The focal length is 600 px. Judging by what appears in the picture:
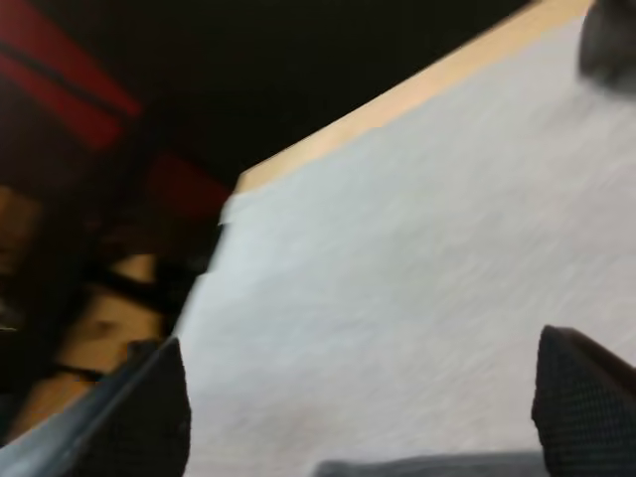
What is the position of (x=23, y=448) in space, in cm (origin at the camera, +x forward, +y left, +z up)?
(7.3, 3.6, -2.4)

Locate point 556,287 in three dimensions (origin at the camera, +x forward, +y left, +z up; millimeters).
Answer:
(334, -127, -22)

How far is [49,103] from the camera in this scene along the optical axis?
5.061 feet

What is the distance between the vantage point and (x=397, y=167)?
509 mm

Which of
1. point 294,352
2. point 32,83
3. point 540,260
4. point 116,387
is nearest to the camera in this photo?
point 116,387

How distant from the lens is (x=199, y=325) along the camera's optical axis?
0.681 metres

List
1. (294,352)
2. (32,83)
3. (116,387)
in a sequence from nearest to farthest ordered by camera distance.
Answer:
(116,387) → (294,352) → (32,83)

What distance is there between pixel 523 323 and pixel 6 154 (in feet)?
5.472

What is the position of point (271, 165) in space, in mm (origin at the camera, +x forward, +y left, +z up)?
(775, 68, 106)

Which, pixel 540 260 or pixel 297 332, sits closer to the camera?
pixel 540 260

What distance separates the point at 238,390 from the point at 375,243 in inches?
7.26

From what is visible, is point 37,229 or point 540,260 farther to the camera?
point 37,229

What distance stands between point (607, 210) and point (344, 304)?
0.212 metres

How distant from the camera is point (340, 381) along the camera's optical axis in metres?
0.437

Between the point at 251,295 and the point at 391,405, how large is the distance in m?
0.258

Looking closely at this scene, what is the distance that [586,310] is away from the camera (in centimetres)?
31.4

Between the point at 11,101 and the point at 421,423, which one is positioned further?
the point at 11,101

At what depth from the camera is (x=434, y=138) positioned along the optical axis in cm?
48.6

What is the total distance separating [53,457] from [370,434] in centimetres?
33.9

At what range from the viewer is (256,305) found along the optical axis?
23.35 inches

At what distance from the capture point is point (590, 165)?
353 mm

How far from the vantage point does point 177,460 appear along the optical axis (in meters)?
0.101

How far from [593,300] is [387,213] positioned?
20.7 centimetres
